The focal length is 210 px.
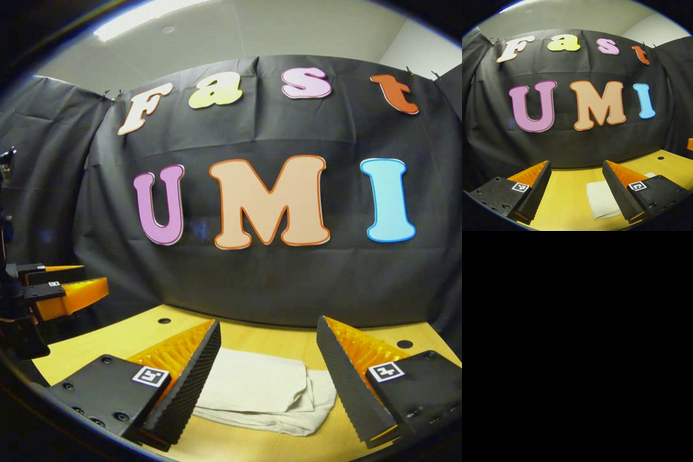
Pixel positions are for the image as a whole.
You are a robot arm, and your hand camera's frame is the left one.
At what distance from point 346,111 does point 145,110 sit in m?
0.857

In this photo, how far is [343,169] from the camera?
517 mm

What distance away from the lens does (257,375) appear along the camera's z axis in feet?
1.176

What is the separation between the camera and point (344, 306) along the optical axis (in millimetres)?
534

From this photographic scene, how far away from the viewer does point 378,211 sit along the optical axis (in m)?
0.486

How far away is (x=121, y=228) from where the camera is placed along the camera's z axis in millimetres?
817

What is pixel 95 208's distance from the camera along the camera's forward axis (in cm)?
84.5

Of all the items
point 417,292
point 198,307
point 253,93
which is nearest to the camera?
point 417,292

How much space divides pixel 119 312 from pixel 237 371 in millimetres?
831

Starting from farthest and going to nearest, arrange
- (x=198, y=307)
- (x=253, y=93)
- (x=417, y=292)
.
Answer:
(x=198, y=307) → (x=253, y=93) → (x=417, y=292)

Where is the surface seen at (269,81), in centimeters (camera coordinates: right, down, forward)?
(10.9, -63.4, 55.9)

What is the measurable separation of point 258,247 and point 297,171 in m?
0.288

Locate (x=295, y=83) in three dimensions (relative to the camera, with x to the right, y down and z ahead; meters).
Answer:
(0.199, -0.611, 0.528)

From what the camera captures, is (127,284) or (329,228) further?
(127,284)

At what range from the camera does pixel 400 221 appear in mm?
454

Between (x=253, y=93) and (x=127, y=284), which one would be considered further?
(x=127, y=284)

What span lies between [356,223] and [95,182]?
1.115m

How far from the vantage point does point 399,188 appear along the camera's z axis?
452 mm

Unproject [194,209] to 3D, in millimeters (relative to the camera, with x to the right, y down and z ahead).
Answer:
(-124, -82, 683)

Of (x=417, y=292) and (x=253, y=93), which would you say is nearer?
(x=417, y=292)

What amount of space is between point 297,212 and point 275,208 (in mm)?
67

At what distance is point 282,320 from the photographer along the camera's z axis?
63.1 cm

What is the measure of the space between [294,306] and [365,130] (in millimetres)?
696
